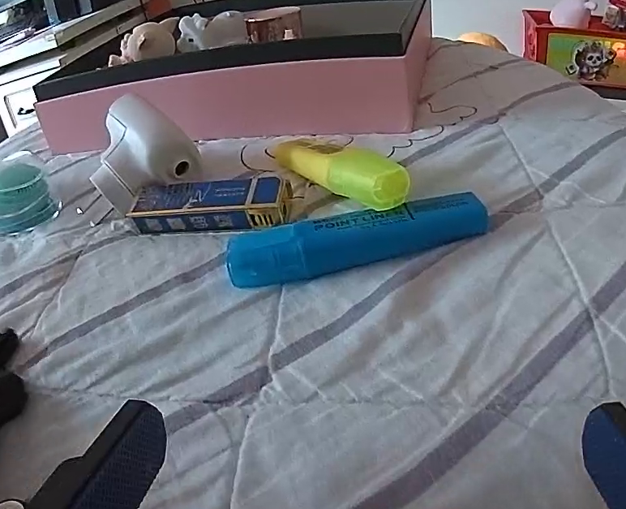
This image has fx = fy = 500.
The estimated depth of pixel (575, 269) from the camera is 16 cm.
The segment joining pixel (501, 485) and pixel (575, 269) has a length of 9 cm.
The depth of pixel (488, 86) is 31 cm.
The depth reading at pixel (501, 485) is 11 cm.
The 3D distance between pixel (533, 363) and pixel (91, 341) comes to 16 cm.
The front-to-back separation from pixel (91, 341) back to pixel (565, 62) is 91 cm.
